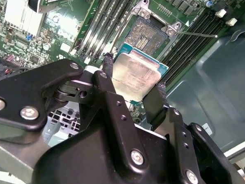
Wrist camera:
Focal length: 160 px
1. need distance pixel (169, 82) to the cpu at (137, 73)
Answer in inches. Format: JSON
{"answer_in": 6.0}
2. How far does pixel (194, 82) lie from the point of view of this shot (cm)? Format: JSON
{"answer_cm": 24.5}
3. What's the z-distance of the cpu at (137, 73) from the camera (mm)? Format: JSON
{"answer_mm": 141}
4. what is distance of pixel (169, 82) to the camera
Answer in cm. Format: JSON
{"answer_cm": 27.8}
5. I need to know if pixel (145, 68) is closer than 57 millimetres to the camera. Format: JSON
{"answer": false}
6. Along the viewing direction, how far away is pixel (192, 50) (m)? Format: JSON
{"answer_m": 0.245}
